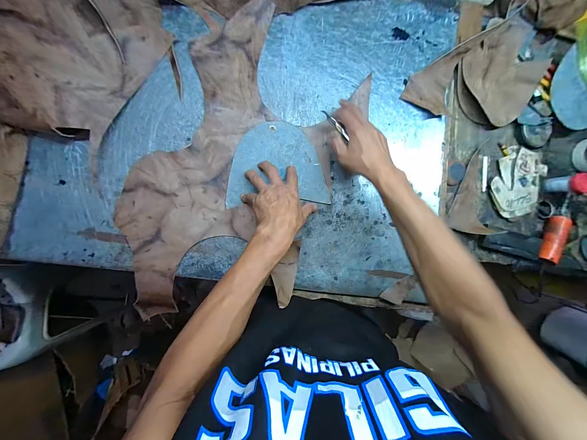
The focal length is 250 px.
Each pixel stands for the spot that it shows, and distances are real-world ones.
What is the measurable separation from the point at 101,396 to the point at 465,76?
163.4 cm

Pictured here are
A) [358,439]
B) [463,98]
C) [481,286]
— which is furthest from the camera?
[463,98]

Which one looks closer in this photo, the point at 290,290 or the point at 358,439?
the point at 358,439

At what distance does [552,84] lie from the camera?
1.892ft

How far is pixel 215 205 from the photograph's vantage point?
1.513 ft

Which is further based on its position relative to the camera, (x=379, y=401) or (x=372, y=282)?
(x=372, y=282)

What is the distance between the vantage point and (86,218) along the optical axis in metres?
0.427

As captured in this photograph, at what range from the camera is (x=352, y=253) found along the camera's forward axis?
1.632 ft

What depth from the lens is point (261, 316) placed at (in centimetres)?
36.6

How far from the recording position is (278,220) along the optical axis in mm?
369

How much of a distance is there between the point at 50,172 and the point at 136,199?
138 mm

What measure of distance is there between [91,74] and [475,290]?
64.4cm

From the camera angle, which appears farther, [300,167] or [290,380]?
[300,167]

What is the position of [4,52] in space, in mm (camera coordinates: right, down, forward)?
(-420, -243, 365)

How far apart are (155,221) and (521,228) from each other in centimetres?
79.2

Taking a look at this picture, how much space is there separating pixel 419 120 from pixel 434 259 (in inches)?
12.90

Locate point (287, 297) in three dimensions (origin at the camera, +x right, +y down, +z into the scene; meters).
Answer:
(-0.011, 0.135, 0.437)

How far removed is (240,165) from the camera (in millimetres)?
469

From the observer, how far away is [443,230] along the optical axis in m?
0.354

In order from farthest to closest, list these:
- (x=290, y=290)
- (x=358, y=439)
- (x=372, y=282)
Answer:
(x=372, y=282)
(x=290, y=290)
(x=358, y=439)

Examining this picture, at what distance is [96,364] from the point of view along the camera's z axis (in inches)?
46.23

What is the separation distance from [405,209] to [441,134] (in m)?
0.278

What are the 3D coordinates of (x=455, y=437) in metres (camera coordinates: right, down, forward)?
(0.120, 0.162, 0.187)
